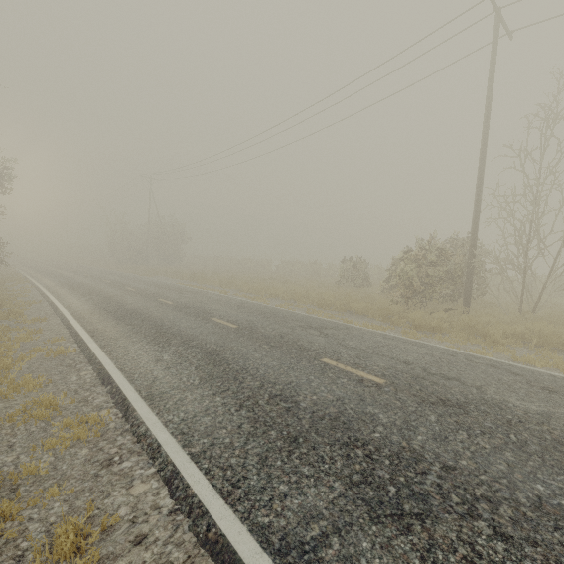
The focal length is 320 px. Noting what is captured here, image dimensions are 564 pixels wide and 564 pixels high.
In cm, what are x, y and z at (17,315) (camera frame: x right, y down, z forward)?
(-940, 121, 1114)

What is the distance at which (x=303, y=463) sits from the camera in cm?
358

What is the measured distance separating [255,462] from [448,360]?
5.35m

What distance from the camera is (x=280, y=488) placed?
3.23m

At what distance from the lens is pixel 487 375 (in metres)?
6.27

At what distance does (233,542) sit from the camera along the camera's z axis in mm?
2659

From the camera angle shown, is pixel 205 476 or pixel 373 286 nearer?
pixel 205 476

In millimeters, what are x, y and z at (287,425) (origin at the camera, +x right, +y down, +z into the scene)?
(73, 1977, 4323)

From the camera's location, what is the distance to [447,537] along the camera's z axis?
267cm

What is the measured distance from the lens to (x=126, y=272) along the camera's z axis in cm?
3101

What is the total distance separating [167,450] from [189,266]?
3488 cm

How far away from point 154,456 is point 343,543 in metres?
2.40

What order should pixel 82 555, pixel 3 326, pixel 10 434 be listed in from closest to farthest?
pixel 82 555, pixel 10 434, pixel 3 326

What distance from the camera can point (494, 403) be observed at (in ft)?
16.5

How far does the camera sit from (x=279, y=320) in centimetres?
1072

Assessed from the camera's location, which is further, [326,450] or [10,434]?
[10,434]

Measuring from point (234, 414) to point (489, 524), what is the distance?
10.2 ft

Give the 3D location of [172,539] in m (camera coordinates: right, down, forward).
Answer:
(-0.98, 2.31, 2.79)

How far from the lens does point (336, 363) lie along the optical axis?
6591 mm

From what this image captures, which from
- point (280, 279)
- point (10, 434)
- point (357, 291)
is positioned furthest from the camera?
point (280, 279)

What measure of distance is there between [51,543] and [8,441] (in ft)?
7.12
